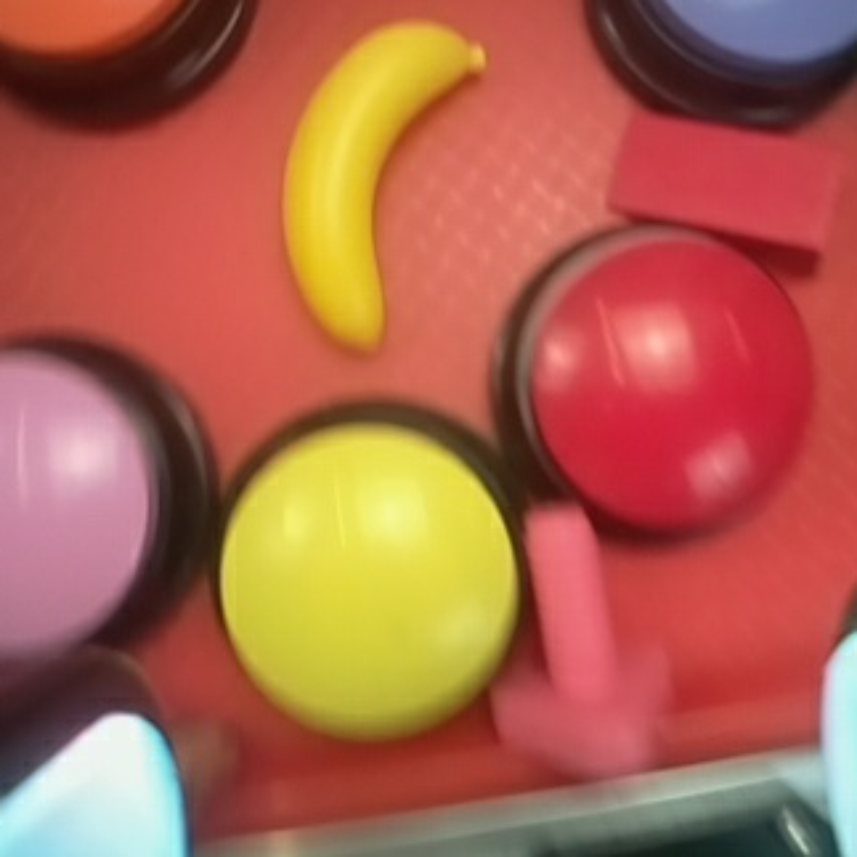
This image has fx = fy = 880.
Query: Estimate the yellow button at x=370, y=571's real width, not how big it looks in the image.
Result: approximately 7.2 centimetres
